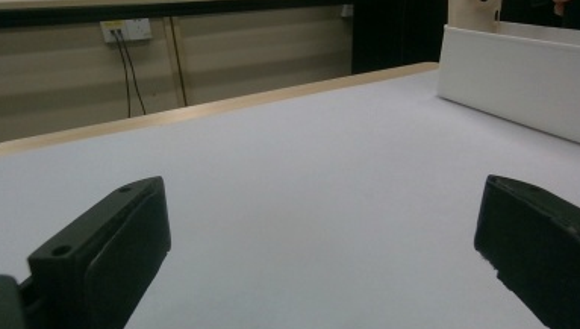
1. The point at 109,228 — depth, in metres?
0.070 m
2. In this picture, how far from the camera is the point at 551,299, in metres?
0.069 m
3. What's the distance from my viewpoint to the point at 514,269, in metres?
0.078 m
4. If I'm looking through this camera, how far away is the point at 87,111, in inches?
51.3 in
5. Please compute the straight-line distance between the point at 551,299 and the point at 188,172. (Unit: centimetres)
28.2 cm
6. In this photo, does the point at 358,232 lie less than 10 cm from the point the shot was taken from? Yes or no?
No
